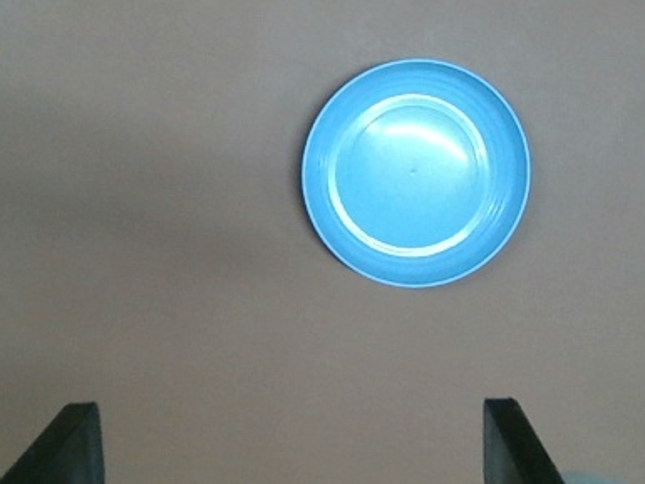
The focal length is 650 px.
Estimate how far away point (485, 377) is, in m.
0.599
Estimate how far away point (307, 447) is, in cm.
59.6
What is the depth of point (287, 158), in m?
0.572
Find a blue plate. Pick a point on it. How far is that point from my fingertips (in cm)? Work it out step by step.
Where the fingertips would meet: pixel (294, 409), depth ≈ 16.4 cm
Blue plate: pixel (417, 158), depth ≈ 57.2 cm
Forward = object depth - fingertip depth = 57.2 - 16.4 = 40.8 cm
Right of the fingertips ≈ 8.2 cm
Down from the fingertips ≈ -7.3 cm
Total distance = √(forward² + right² + down²) = √(40.8² + 8.2² + (-7.3)²) = 42.3 cm
